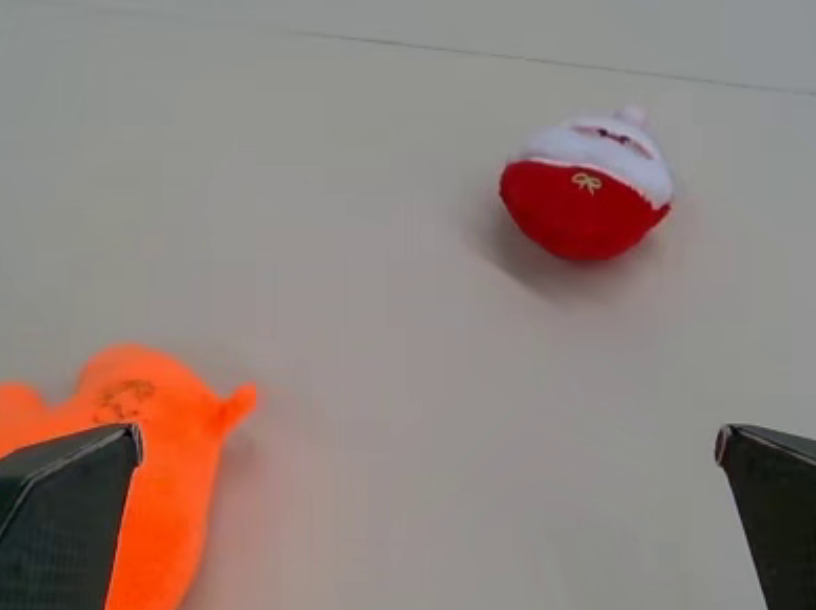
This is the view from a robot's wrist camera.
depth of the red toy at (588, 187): 263 millimetres.
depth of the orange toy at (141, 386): 225 millimetres.
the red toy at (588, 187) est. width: 52 millimetres.
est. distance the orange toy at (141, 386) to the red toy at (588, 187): 150 millimetres.
